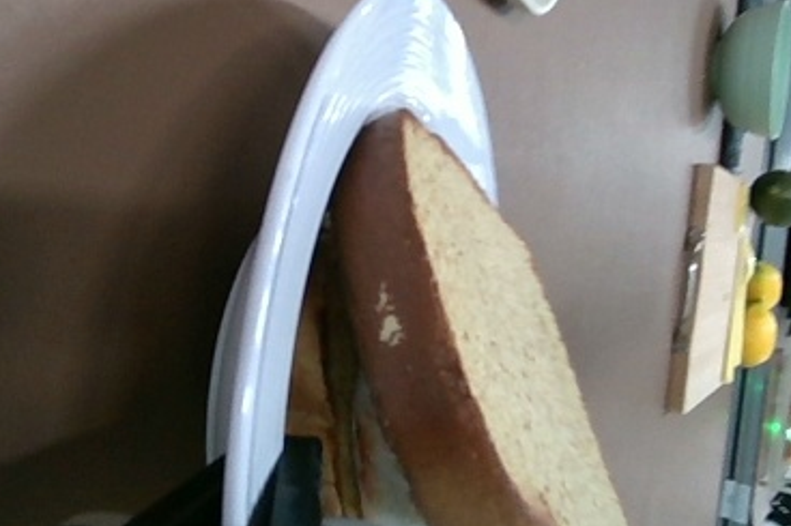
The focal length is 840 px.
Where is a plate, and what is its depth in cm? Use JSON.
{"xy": [398, 54], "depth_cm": 20.0}
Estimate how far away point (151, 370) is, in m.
0.196
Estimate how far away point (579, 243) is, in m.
0.485
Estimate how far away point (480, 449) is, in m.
0.155
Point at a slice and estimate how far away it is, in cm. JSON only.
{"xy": [469, 376], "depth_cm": 16.1}
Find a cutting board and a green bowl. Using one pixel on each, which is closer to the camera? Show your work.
Cutting board: at (708, 340), depth ≈ 84.6 cm
Green bowl: at (751, 65), depth ≈ 76.0 cm
Comparison: 76.0 < 84.6
Closer: green bowl
